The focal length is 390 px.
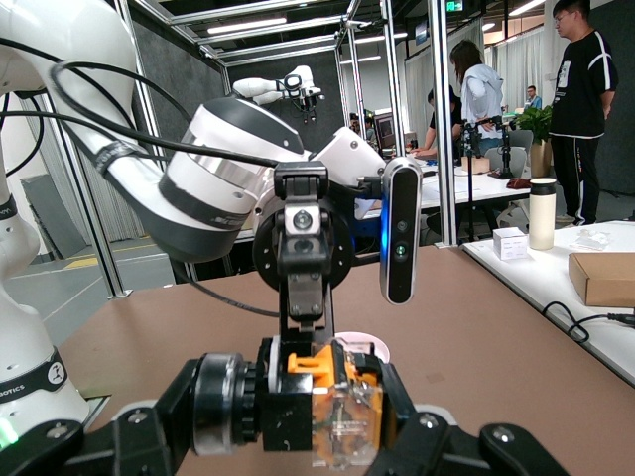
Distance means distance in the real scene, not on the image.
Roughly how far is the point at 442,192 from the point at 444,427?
1.217 meters

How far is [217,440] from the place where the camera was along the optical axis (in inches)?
4.98

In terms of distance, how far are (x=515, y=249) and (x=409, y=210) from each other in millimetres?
1030

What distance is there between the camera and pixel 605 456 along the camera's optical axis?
497 millimetres

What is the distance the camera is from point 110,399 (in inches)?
29.88

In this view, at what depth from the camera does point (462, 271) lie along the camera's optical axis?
110.2 cm

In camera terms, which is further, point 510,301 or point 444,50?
point 444,50

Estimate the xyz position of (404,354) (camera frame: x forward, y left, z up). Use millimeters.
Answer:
(764, -168, -229)

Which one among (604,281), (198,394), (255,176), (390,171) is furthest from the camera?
(604,281)

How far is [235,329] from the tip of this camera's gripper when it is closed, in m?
0.839

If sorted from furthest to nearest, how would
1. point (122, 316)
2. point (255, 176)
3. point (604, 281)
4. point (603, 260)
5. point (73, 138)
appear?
point (122, 316) > point (603, 260) > point (604, 281) > point (73, 138) > point (255, 176)

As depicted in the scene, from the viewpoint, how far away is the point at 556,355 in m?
0.697

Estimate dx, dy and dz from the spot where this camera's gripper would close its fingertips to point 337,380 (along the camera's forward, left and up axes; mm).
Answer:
(-33, -17, 12)

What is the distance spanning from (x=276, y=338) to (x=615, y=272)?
0.967 m

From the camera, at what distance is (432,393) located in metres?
0.650

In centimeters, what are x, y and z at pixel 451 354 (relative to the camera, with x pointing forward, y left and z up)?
(74.2, -25.6, -22.3)

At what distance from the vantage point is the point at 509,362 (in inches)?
27.45

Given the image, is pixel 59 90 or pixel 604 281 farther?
pixel 604 281

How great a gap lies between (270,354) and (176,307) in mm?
1093

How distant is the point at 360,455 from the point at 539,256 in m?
1.176

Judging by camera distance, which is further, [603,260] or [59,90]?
[603,260]

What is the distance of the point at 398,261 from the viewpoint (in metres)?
0.261

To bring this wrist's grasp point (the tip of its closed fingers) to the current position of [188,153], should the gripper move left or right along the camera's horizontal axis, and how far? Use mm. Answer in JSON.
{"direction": "left", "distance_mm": 88}

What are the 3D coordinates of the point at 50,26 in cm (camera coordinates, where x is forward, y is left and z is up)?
(35.2, 24.9, 19.7)

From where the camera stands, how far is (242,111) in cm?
29.1

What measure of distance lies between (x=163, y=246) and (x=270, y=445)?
24.1cm

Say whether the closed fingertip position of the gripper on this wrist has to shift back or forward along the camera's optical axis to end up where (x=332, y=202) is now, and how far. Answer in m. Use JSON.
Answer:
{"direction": "forward", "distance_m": 0.106}
